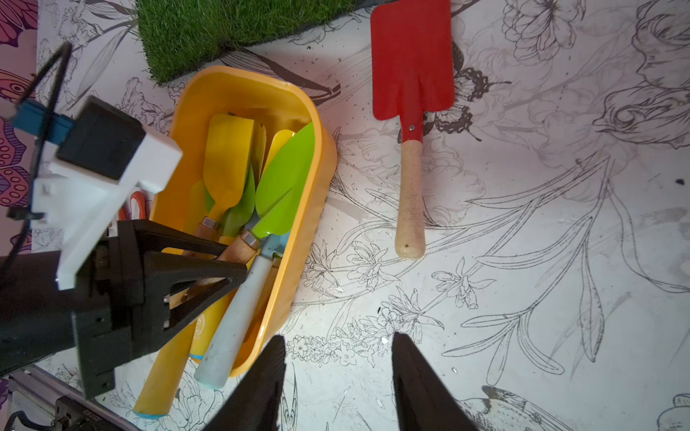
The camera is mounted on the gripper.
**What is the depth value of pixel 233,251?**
Roughly 20.7 centimetres

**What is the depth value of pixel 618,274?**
Roughly 16.7 centimetres

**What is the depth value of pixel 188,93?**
Roughly 22.7 centimetres

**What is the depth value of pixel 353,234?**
Roughly 23.6 centimetres

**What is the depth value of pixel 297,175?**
Roughly 22.3 centimetres

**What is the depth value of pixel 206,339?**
Roughly 20.0 centimetres

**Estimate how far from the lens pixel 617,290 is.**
Roughly 16.7 centimetres

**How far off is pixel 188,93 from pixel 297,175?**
Roughly 12.5 centimetres

